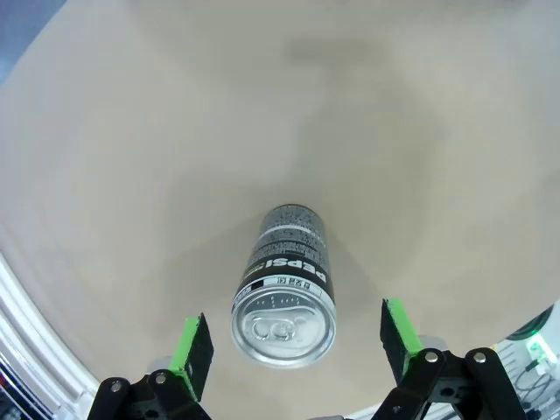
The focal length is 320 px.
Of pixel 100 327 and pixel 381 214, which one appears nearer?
pixel 381 214

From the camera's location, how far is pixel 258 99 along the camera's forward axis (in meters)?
0.244

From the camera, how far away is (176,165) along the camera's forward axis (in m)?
0.266

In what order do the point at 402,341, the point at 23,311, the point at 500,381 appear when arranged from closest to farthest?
the point at 500,381 → the point at 402,341 → the point at 23,311

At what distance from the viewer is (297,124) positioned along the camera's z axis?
0.250m

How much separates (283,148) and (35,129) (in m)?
0.274

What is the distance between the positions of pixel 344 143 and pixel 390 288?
0.148 m

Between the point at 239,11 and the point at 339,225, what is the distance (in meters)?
0.205

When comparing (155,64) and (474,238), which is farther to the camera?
(474,238)

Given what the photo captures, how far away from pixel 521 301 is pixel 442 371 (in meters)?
0.311

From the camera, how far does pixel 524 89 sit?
220 millimetres

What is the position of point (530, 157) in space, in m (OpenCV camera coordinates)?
(0.241, -0.069, 0.242)

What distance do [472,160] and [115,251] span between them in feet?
1.186

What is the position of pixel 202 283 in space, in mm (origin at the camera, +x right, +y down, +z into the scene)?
(-84, 57, 305)

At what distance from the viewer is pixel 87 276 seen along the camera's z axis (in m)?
0.313

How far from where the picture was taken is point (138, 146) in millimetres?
261

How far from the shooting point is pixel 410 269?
289mm

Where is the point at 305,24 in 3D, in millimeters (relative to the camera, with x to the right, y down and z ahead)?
(16, -164, 220)

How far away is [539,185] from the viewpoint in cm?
25.0

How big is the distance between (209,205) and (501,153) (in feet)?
0.910

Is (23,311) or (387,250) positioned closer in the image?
(387,250)

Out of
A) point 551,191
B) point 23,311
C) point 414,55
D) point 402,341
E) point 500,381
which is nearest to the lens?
point 500,381

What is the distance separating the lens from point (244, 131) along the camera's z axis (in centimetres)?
25.4
